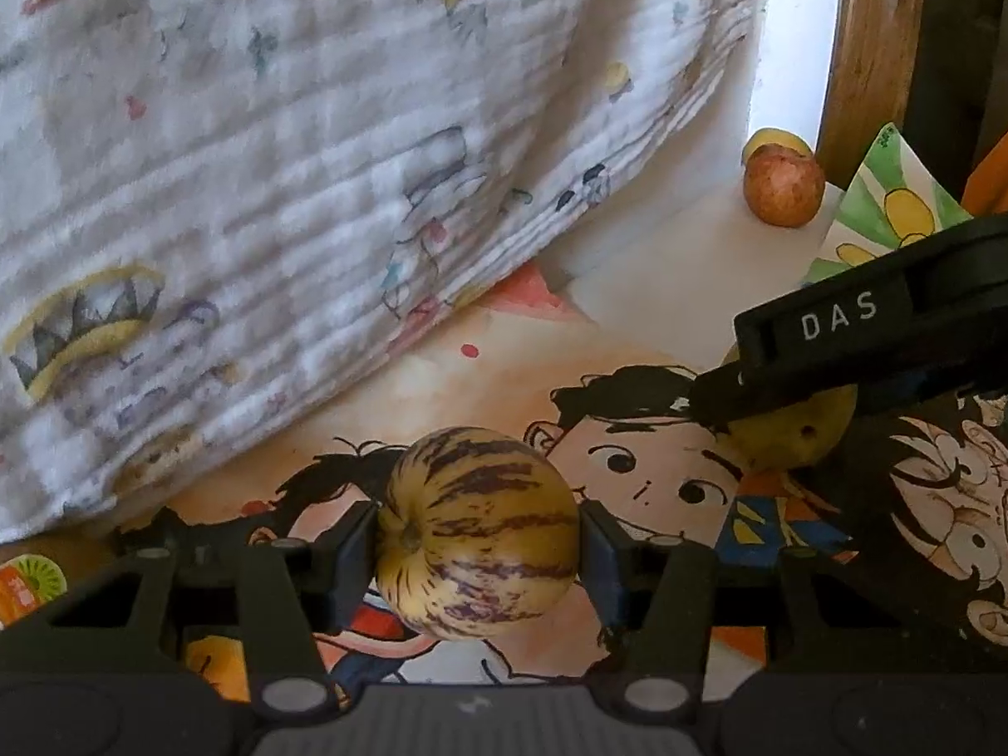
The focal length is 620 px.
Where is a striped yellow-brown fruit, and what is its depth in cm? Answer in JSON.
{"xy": [477, 522], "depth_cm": 12.1}
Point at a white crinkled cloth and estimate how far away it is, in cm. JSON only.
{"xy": [181, 99], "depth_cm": 10.2}
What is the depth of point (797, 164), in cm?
39.3
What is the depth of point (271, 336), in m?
0.151
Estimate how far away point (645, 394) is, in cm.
24.9
